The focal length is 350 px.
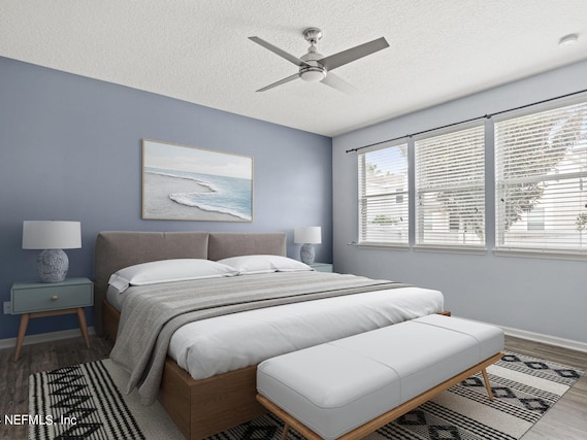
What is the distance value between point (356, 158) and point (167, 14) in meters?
3.29

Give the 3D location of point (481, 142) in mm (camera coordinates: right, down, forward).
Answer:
(2008, -828, 3769)

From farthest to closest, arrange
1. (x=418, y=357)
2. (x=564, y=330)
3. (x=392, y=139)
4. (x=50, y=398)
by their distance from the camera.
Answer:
(x=392, y=139)
(x=564, y=330)
(x=50, y=398)
(x=418, y=357)

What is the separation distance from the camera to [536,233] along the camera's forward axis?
334 cm

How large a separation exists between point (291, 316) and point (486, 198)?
277 centimetres

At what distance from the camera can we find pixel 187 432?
1.57 meters

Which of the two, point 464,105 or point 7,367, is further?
point 464,105

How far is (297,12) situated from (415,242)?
2.99 meters

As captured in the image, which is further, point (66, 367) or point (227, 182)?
point (227, 182)

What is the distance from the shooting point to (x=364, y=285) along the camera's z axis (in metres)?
2.88

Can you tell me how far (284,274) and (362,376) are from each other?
214 centimetres

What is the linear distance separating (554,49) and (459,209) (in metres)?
1.69

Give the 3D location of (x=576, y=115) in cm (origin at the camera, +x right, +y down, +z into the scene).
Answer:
(250, -92, 312)

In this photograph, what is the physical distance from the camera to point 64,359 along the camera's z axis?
109 inches

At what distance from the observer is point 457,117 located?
3.96 meters

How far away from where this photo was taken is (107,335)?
3.17 meters

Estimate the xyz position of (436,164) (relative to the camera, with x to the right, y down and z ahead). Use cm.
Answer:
(170, -66, 418)

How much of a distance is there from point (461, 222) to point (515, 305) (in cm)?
99

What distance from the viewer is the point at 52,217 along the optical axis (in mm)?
3229

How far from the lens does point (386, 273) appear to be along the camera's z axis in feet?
15.3

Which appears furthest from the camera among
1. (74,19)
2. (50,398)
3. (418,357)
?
(74,19)

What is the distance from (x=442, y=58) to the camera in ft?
9.94

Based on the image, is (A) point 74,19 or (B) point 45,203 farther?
(B) point 45,203
